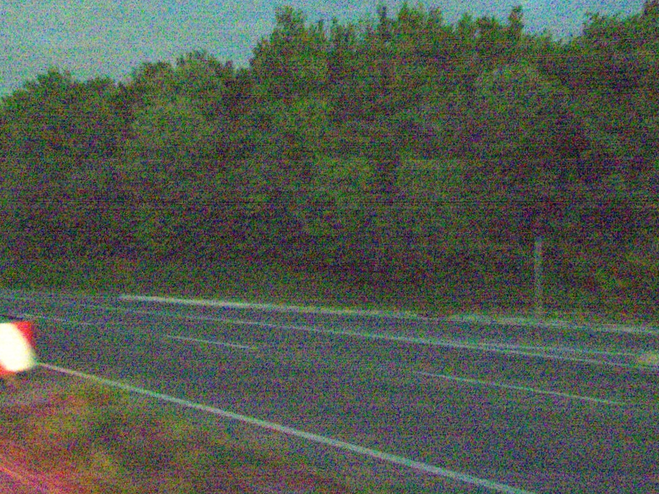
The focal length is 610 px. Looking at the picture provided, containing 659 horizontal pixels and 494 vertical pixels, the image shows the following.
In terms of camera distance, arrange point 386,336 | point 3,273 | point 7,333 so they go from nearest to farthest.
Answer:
point 7,333 < point 386,336 < point 3,273

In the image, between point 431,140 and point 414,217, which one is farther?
point 431,140

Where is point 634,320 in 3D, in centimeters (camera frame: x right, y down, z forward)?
(1017, 239, 2061)

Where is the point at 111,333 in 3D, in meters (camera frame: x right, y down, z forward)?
(-4.48, 1.73, 12.44)

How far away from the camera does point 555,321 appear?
725 inches

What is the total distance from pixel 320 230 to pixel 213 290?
6582 mm

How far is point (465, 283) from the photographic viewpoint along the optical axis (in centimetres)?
2404

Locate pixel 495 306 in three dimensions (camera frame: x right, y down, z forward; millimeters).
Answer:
(6053, 2122, 22438)

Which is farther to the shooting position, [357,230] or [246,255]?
[246,255]

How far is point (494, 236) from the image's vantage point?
80.7 ft

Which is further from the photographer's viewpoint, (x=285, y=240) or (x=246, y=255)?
(x=246, y=255)

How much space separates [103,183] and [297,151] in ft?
43.4

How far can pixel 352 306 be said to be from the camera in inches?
960

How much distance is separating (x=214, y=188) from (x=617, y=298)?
19.4 metres

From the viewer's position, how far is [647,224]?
2210 cm

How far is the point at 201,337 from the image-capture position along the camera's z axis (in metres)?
12.1

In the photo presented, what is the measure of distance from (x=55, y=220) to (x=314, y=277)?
2112 cm

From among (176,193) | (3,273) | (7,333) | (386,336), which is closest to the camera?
(7,333)

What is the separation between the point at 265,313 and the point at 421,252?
6.67 metres

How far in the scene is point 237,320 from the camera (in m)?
16.8

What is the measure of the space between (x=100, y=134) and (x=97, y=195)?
15.9ft

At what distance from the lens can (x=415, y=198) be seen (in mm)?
24928

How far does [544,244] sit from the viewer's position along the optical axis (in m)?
23.8
